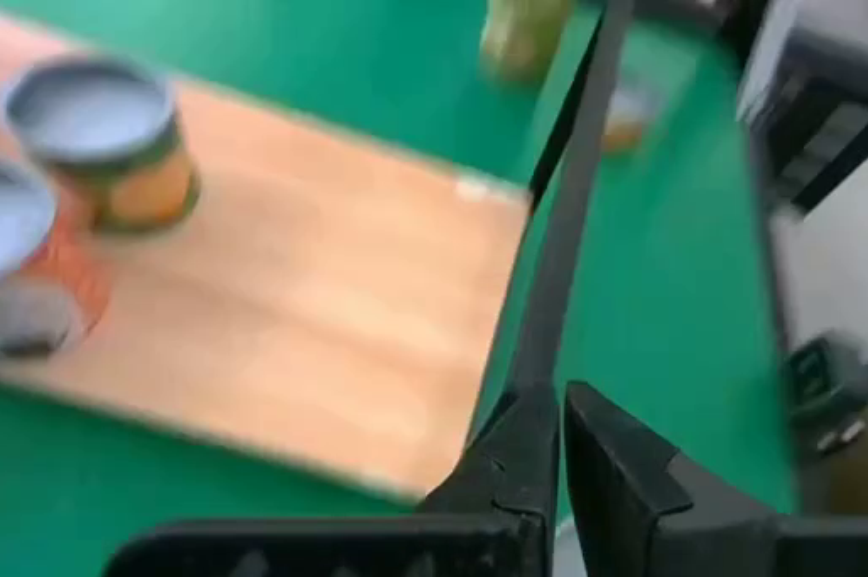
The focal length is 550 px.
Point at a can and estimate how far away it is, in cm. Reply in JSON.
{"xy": [36, 284], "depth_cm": 20.8}
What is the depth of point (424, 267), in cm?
30.0
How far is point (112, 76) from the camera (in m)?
0.245
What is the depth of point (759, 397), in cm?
36.6
